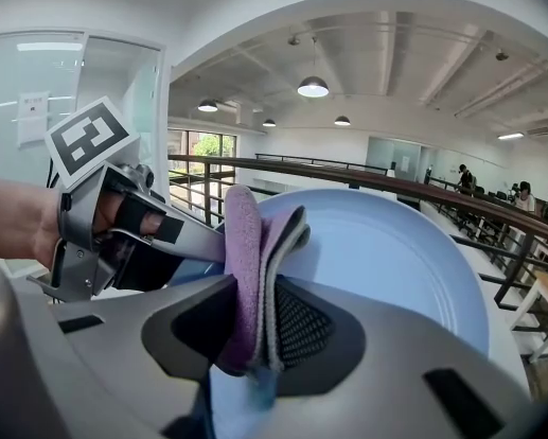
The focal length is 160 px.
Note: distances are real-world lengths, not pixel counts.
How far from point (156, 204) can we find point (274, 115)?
7.639 metres

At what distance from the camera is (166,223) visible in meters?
0.108

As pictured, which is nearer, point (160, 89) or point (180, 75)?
point (160, 89)

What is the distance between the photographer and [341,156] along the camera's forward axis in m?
6.020

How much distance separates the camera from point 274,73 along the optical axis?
144.10 inches

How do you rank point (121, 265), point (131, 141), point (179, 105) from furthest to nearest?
point (179, 105), point (121, 265), point (131, 141)

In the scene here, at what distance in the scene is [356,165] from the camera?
581.2cm

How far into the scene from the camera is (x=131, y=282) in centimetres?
12.1

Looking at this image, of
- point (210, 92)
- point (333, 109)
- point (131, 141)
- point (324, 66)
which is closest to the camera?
point (131, 141)

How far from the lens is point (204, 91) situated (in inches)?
161.07

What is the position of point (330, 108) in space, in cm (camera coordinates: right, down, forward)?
(231.1, -426.3, 528.6)

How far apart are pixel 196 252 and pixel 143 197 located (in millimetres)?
61

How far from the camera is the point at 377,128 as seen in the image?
4.974 m

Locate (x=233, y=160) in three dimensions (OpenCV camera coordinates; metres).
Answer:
(-0.341, -0.500, 1.274)

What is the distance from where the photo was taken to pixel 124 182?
88 mm

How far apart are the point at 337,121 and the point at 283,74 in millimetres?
2296

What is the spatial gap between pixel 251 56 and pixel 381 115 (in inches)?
194.09

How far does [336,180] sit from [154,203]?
3.173 feet

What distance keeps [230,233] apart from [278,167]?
3.410ft

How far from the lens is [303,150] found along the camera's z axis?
649.1 cm

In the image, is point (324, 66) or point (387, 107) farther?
point (387, 107)

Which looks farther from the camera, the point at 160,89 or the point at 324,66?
the point at 324,66

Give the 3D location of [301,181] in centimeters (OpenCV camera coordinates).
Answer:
(118.8, -158.1, 665.7)
